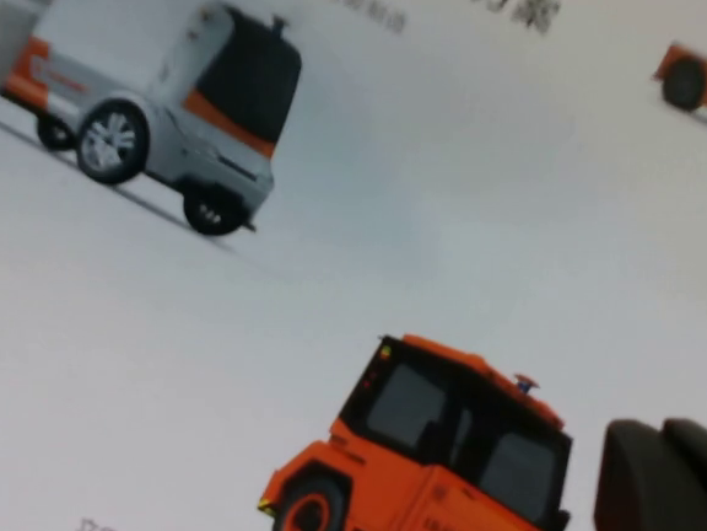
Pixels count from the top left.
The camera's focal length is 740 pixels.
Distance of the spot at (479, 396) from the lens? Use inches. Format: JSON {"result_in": 7.1}
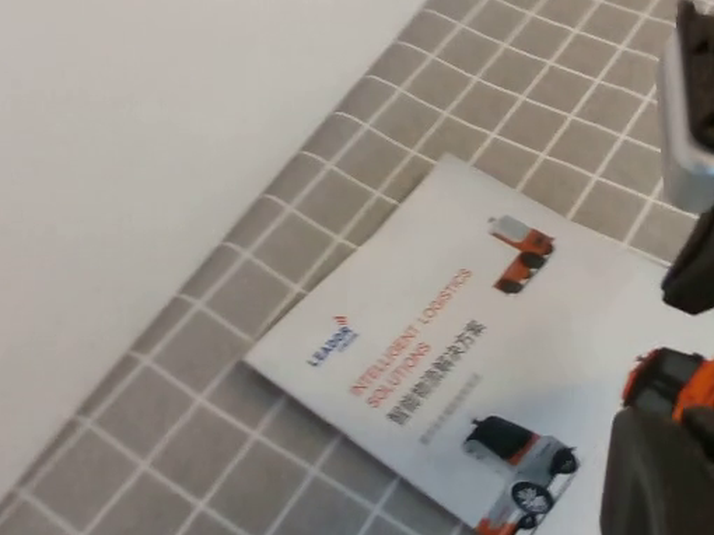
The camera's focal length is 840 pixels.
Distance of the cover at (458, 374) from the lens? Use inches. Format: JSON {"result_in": 19.8}
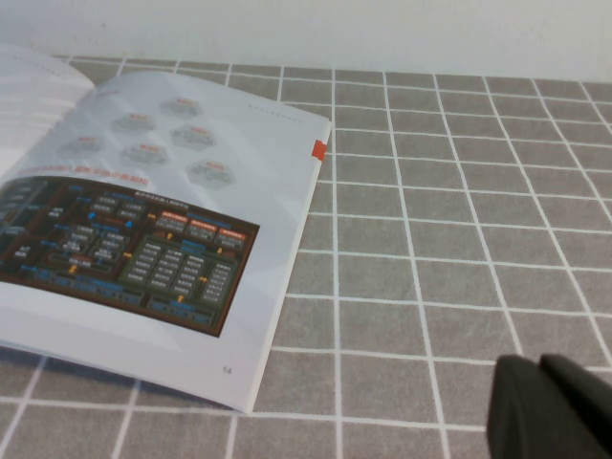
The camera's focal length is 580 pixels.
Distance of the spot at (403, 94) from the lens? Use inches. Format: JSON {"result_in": 21.4}
